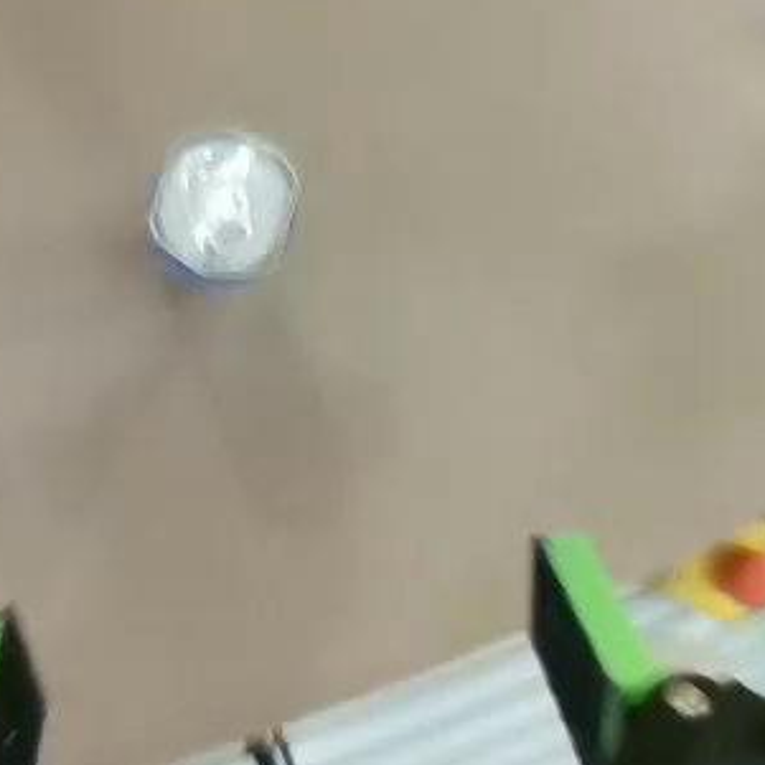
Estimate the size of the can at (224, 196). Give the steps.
Real size ≈ 5.4 cm
Edges: (203, 282), (241, 132)
Size in the image = √((241 − 203)² + (282 − 132)²) = 155 px
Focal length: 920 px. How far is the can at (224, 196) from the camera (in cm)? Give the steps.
Distance from the camera = focal length × real size ÷ size in the image = 920 × 5.4 ÷ 155 = 32.1 cm
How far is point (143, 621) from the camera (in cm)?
44.8
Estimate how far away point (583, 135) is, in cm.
46.5
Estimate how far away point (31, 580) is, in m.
0.441
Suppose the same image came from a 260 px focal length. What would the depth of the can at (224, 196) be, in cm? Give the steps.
Distance from the camera = focal length × real size ÷ size in the image = 260 × 5.4 ÷ 155 = 9.1 cm
